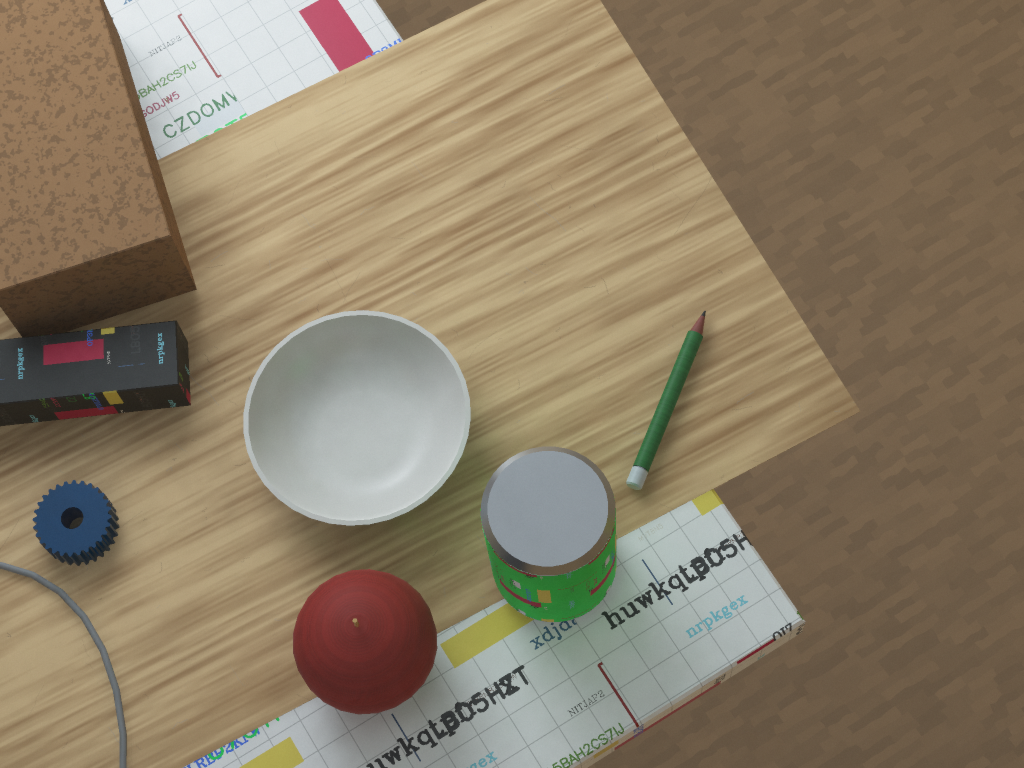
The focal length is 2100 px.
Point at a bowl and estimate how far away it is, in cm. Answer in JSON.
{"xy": [356, 417], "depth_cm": 128.2}
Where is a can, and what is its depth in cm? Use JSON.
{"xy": [550, 533], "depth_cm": 113.9}
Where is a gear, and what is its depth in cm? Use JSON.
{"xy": [72, 508], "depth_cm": 125.5}
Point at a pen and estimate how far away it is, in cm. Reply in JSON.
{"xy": [666, 405], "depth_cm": 126.8}
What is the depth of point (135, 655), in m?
1.240
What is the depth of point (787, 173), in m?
2.115
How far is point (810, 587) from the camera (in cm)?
196.3
